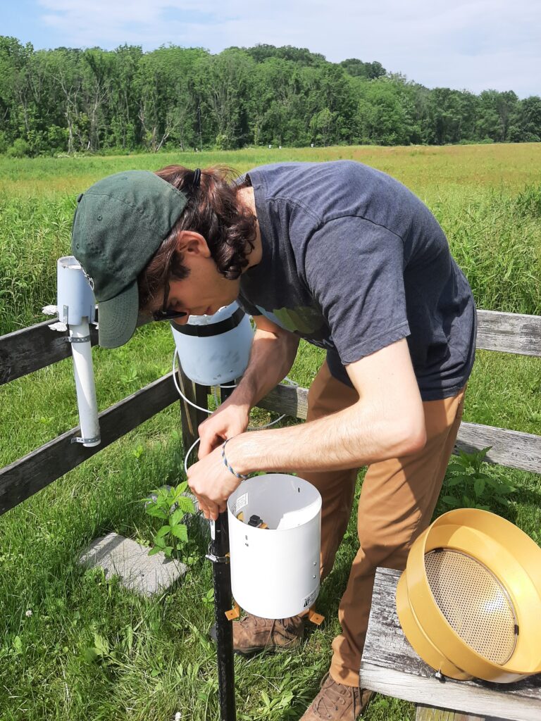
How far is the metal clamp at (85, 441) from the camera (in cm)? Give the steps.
Opposite edges: (70, 441), (101, 441)
Real size ≈ 14.3 cm
Apparent size = 101 - 70 = 31 px
Focal length ≈ 530 px
Depth = focal length * real size / apparent size = 530 * 14.3 / 31 = 244.5 cm
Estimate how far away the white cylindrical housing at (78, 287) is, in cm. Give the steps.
Opposite edges: (73, 256), (72, 325)
Real size ≈ 28.8 cm
Apparent size = sqrt((73 - 72)^2 + (325 - 256)^2) = 69 px
Depth = focal length * real size / apparent size = 530 * 28.8 / 69 = 221.2 cm
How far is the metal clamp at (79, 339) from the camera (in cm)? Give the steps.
Opposite edges: (68, 339), (90, 339)
Real size ≈ 9.9 cm
Apparent size = 90 - 68 = 22 px
Depth = focal length * real size / apparent size = 530 * 9.9 / 22 = 238.5 cm
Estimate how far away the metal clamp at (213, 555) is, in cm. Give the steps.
Opposite edges: (208, 551), (229, 561)
Real size ≈ 6.8 cm
Apparent size = sqrt((229 - 208)^2 + (561 - 551)^2) = 23 px
Depth = focal length * real size / apparent size = 530 * 6.8 / 23 = 156.7 cm
